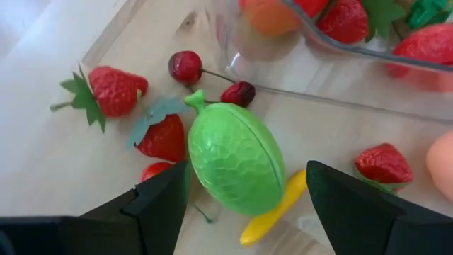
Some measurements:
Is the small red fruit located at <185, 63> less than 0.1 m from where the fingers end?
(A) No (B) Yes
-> B
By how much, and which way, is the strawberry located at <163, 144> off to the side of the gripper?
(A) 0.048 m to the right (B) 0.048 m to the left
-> B
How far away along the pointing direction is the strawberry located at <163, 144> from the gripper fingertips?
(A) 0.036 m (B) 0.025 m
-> B
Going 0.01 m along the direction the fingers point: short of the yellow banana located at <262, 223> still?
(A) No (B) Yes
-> B
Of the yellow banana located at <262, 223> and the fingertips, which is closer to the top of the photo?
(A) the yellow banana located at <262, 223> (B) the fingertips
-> B
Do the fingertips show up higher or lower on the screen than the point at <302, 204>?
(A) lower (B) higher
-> B
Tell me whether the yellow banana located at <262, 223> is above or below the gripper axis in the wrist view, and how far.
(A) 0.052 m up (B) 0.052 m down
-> B
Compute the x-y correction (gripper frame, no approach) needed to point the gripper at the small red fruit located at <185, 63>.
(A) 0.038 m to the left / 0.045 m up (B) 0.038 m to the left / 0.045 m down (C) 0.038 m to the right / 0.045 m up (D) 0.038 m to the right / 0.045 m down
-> A
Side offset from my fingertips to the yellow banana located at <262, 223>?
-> 0.012 m to the right
